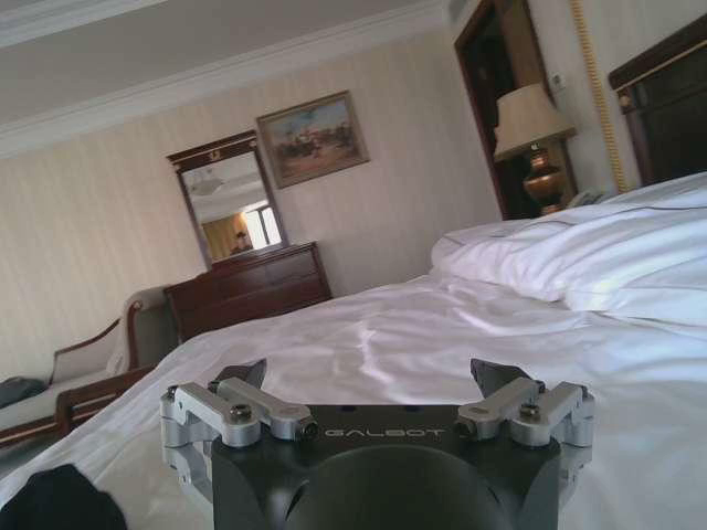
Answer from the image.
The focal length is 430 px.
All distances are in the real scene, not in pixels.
- d(the spot at 105,187, the spot at 375,129): 7.3 ft
- distance camera to the spot at 105,187: 11.3 ft
- camera proximity the spot at 86,199 vs the spot at 209,27: the spot at 209,27
- more distant: the spot at 160,296 or the spot at 375,129: the spot at 375,129
